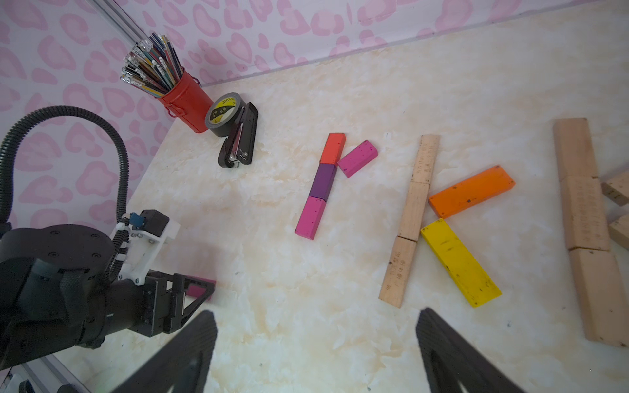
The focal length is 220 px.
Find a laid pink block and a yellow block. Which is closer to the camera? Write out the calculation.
Laid pink block: pixel (359, 157), depth ≈ 35.5 cm
Yellow block: pixel (479, 290), depth ≈ 23.0 cm
Compare the depths: 23.0 < 35.5
Closer to the camera: yellow block
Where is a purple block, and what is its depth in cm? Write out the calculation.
Location: (324, 177)
Endpoints: (318, 197), (328, 164)
Span in the image = √((328 − 318)² + (197 − 164)²) = 34 px
Physical span ≈ 5.8 cm
Depth = focal length × physical span / span in the image = 220 × 5.8 / 34 = 37.5 cm
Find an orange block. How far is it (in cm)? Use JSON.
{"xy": [492, 182], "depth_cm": 26.7}
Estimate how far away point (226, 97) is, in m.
0.560
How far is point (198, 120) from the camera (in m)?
0.563
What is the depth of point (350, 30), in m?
0.487
